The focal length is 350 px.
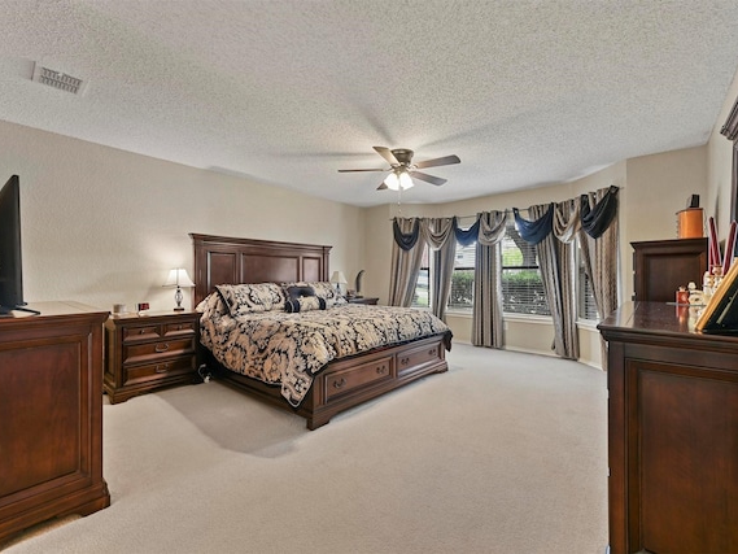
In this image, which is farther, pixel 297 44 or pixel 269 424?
pixel 269 424

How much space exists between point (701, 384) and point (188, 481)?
253cm

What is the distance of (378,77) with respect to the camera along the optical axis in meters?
2.37

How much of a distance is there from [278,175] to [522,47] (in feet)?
11.3

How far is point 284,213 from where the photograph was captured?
18.1ft

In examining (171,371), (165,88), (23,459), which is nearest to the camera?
(23,459)

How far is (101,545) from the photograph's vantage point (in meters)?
1.61

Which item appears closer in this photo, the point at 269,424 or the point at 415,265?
the point at 269,424

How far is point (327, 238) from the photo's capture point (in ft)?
20.4

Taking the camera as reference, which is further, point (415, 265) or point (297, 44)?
point (415, 265)

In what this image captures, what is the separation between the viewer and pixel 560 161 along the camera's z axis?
4160 millimetres

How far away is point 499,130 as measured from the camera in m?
3.25

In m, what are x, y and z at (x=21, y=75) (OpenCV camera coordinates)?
(-2.39, -1.38, 2.40)

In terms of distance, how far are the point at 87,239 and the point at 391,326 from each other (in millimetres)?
3287

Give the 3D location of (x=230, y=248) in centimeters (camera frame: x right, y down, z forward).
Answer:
(-190, -39, 478)

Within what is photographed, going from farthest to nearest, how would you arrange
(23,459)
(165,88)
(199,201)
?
(199,201)
(165,88)
(23,459)

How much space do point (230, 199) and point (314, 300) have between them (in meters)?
1.84

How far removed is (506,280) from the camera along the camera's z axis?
583 cm

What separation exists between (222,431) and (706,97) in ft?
14.9

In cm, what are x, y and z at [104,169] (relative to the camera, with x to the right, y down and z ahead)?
(-281, -114, 371)

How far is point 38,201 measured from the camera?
3324 millimetres

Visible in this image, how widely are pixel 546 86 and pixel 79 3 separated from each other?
281cm

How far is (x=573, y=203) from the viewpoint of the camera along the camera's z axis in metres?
4.81
